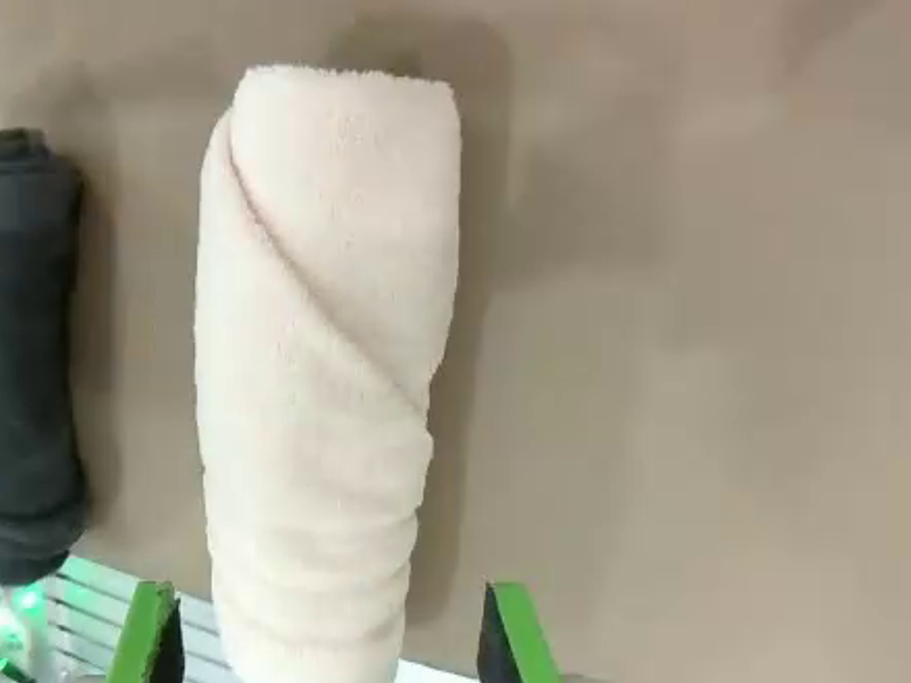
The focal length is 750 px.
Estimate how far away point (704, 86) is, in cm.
19.1
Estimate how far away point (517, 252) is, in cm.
23.1
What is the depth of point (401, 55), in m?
0.225
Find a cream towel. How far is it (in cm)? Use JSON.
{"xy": [328, 169], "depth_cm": 18.1}
